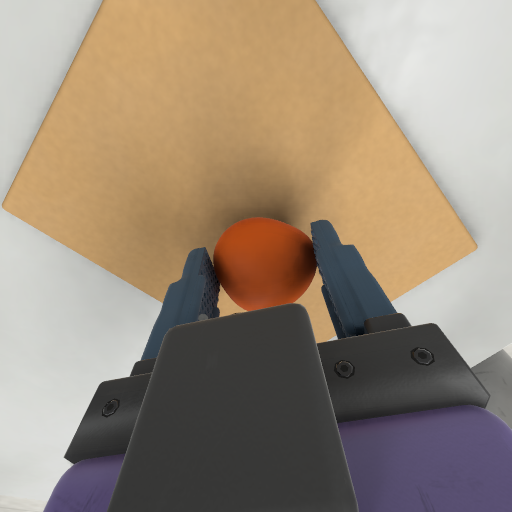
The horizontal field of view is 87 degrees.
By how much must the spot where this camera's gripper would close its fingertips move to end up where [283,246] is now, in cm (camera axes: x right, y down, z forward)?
(1.1, -0.4, -1.5)

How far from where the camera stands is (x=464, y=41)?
0.479ft

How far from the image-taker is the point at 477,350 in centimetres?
29.4

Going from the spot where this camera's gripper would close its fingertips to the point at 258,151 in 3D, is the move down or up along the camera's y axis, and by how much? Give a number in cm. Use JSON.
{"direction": "up", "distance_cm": 6.4}

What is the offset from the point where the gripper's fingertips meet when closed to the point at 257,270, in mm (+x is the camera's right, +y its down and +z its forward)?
(-3, 8, -20)

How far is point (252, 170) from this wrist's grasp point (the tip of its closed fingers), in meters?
0.057

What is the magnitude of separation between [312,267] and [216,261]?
54 millimetres

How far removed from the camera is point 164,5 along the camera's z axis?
129mm

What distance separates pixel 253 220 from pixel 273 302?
0.048 m

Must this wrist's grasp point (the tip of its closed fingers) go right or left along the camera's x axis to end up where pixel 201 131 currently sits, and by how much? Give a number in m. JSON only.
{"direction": "left", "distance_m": 0.036}

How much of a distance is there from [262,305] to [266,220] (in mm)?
49

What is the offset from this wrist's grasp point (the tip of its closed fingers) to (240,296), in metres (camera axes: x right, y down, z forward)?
(-0.012, 0.023, -0.012)

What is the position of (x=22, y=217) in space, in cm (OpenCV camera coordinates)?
(-16.3, -2.7, 18.8)

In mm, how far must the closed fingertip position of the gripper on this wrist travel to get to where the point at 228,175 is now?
58

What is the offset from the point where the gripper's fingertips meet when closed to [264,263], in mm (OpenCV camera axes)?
(1, 5, -20)

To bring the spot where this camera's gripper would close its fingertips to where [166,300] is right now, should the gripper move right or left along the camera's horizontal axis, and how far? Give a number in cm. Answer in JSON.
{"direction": "left", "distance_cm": 4.3}

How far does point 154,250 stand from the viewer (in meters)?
0.205

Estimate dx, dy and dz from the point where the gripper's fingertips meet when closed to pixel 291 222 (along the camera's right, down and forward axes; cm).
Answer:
(2.2, -2.3, 3.6)

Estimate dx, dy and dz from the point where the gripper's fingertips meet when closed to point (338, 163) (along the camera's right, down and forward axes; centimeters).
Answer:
(4.9, -5.8, 1.4)

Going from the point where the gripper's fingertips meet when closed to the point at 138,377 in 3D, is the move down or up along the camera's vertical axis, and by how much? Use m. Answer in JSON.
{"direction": "down", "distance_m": 0.036}
